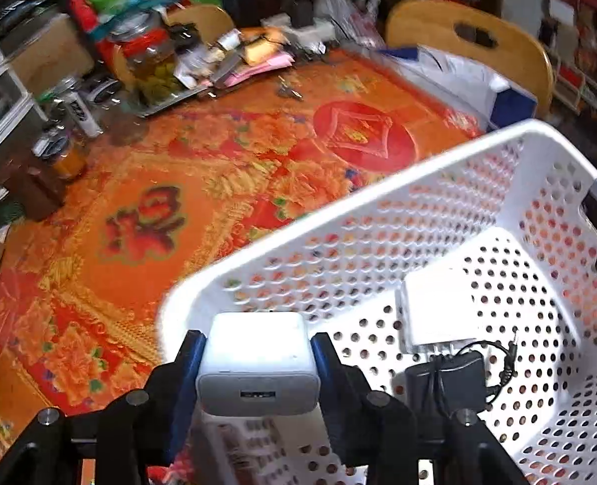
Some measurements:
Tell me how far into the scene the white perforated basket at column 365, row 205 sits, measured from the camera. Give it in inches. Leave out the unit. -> 6.3
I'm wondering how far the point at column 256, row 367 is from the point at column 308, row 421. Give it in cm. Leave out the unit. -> 14.0
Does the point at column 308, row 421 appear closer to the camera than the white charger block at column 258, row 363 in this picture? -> Nope.
